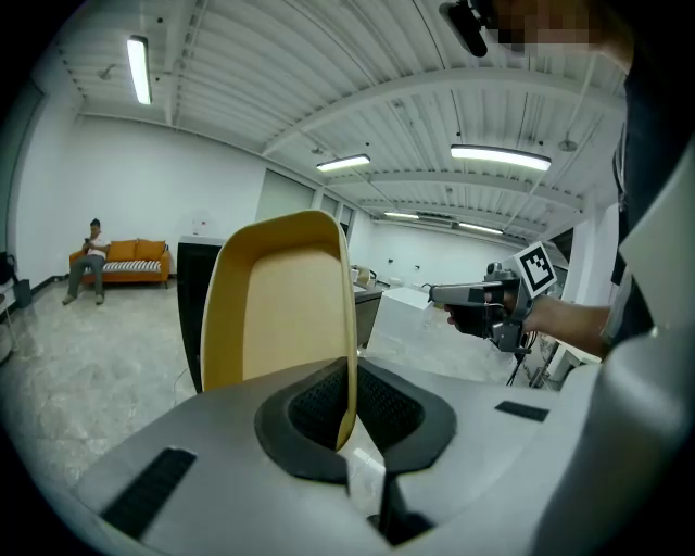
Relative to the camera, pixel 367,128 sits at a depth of 1.93 m.
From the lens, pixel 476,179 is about 2.13 m away.
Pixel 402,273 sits 5.52 m from the camera.
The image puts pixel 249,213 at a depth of 3.16 m.
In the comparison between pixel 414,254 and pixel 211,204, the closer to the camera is pixel 211,204.
